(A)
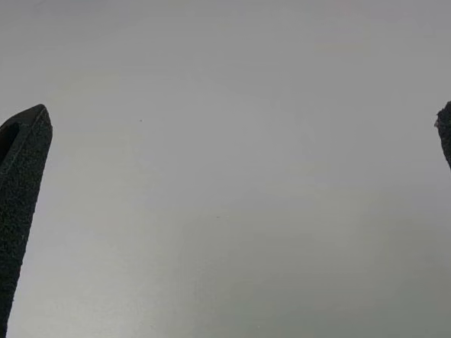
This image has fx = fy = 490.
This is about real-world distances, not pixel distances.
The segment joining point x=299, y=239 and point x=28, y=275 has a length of 0.141 m.
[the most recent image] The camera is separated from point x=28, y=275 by 0.254 m.
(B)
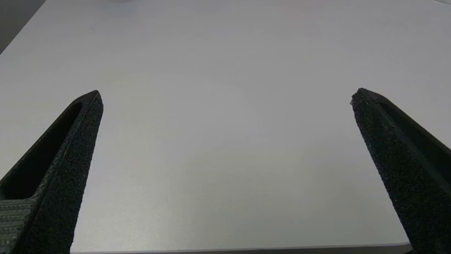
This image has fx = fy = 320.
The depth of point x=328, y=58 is 0.363 m.
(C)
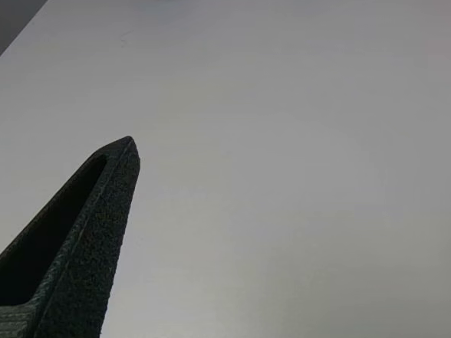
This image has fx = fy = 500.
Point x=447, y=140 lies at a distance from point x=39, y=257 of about 0.276 m.
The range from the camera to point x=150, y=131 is 0.365 m.
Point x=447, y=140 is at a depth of 0.303 m.
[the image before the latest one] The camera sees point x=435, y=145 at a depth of 0.090 m.
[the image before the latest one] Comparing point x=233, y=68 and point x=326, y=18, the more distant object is point x=326, y=18.
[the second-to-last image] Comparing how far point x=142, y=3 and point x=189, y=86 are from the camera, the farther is point x=142, y=3.
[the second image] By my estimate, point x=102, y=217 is 0.240 m from the camera.
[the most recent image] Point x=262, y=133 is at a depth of 0.341 m.
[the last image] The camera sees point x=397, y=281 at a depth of 0.240 m.
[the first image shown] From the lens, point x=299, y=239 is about 0.259 m away.
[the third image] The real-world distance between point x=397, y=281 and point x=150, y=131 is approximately 0.205 m.
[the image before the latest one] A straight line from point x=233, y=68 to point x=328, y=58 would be 0.109 m long.
